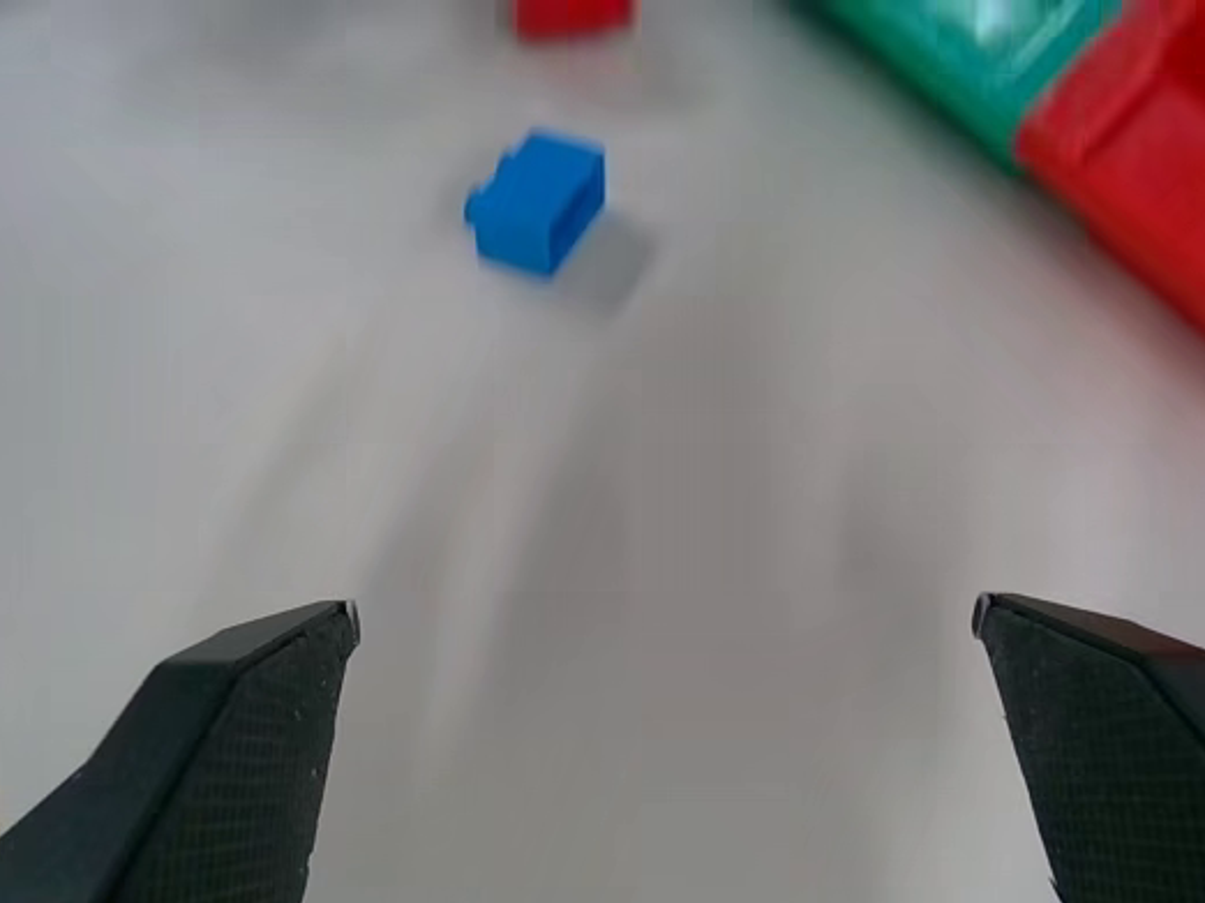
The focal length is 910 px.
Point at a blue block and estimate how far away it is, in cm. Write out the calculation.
Location: (539, 202)
Endpoints: (491, 260), (583, 141)
Apparent size = √((583 - 491)² + (260 - 141)²) = 150 px
Real size ≈ 3.4 cm
Distance from the camera = focal length · real size / apparent size = 910 · 3.4 / 150 = 20.6 cm
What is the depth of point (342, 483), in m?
0.183
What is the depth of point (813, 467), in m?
0.188
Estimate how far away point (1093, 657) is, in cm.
8.0
